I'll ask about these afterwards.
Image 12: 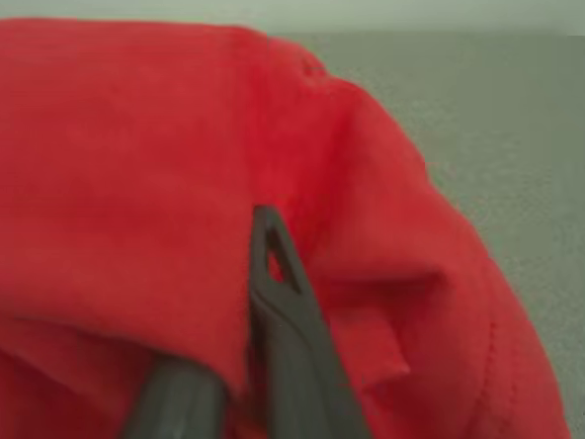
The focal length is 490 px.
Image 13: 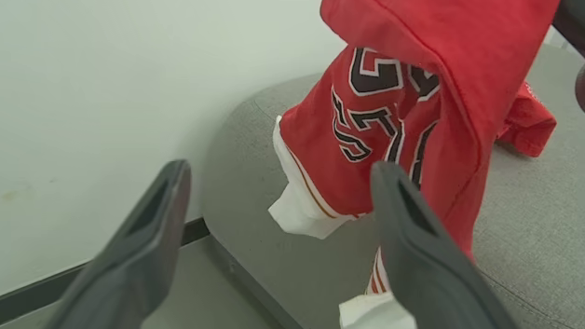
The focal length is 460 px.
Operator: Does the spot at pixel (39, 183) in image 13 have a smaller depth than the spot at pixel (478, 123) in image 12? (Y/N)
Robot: N
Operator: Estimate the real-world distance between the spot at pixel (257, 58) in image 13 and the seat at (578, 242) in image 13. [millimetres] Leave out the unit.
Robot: 481
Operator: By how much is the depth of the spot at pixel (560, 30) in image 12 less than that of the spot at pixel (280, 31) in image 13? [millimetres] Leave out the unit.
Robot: 134
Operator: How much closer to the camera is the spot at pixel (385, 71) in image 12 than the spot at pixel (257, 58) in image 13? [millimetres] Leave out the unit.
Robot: 307
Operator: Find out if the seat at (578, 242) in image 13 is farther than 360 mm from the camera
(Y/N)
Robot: Y
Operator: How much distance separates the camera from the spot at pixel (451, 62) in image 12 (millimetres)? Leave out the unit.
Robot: 430
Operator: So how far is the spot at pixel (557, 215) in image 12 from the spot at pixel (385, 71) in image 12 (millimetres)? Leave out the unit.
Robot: 162
